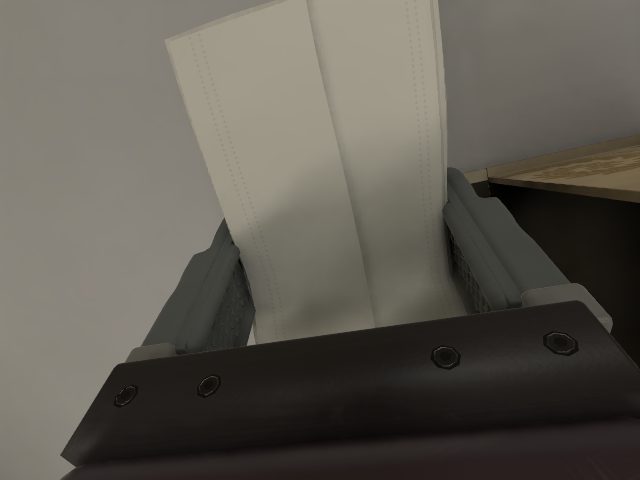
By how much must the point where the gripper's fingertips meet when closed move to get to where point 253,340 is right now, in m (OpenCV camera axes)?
(-0.054, 0.077, 0.080)

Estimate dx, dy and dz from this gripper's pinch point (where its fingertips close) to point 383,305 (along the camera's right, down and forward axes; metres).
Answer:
(0.014, 0.034, -0.023)

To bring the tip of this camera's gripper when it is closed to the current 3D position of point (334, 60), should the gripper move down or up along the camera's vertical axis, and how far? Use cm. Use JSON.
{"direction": "up", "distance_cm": 4.9}

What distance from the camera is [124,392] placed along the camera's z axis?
6.8 cm

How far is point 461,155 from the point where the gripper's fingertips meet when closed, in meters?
0.086

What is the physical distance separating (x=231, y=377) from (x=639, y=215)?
0.722 feet

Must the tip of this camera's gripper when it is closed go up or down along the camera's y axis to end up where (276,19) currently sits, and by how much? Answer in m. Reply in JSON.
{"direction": "up", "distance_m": 0.062}

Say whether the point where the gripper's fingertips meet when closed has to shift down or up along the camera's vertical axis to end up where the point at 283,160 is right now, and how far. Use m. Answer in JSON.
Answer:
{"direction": "up", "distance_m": 0.018}

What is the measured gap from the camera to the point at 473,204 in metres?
0.110

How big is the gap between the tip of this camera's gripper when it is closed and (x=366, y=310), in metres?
0.043

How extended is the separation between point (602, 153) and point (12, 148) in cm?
35.0

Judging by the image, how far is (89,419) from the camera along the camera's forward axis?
6.6cm

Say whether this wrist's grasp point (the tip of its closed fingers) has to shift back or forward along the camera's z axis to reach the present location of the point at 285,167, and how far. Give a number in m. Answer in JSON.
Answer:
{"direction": "back", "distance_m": 0.032}

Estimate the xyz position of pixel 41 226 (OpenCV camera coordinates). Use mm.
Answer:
(-192, -9, 239)

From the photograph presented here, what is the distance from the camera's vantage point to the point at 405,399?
54 mm

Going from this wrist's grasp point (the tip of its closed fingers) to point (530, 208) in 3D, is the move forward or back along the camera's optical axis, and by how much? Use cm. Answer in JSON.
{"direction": "forward", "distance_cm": 3.5}

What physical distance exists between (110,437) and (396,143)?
10.6 centimetres

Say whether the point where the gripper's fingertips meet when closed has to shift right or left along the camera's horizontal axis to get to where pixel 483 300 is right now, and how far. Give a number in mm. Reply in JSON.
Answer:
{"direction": "right", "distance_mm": 36}

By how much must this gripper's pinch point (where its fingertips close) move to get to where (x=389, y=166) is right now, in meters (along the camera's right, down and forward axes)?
(0.014, -0.015, -0.036)

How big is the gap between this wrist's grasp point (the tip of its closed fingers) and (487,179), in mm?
92
